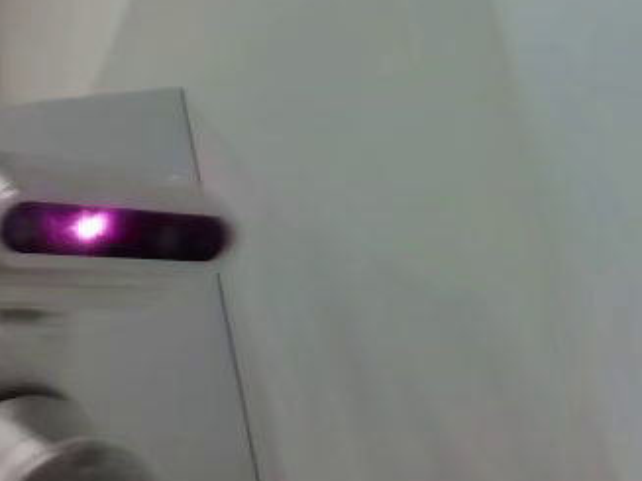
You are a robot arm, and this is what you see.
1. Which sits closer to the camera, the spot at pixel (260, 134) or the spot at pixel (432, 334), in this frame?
the spot at pixel (432, 334)
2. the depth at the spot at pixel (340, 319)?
about 1.4 m
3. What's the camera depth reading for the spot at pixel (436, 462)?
about 1.2 m
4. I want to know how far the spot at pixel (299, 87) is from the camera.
about 1.4 m
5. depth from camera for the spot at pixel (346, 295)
about 1.4 m
